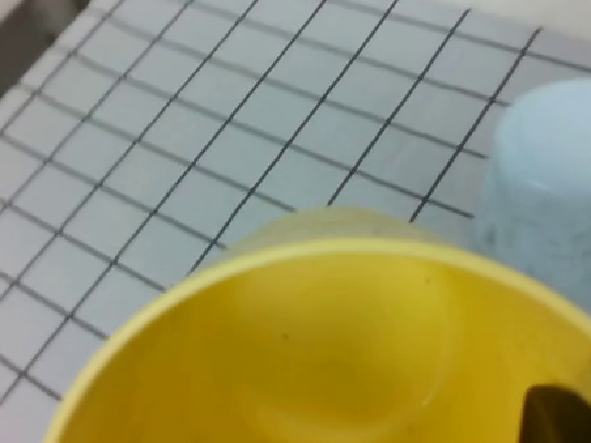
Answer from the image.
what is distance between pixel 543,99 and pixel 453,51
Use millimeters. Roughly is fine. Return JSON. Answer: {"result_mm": 217}
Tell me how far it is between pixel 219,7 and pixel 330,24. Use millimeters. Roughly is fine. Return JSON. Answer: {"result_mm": 87}
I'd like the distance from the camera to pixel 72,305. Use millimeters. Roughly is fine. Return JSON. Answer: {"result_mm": 449}
